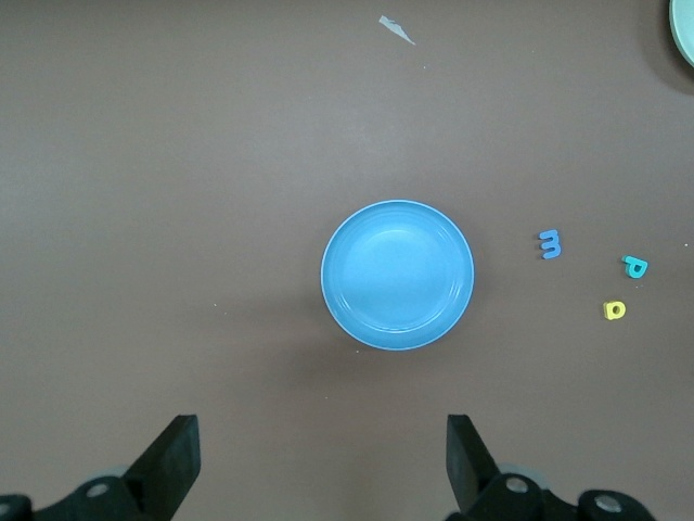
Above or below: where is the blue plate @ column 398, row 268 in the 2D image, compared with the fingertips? above
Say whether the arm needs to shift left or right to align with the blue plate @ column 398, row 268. right
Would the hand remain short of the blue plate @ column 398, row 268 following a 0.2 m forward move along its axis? yes
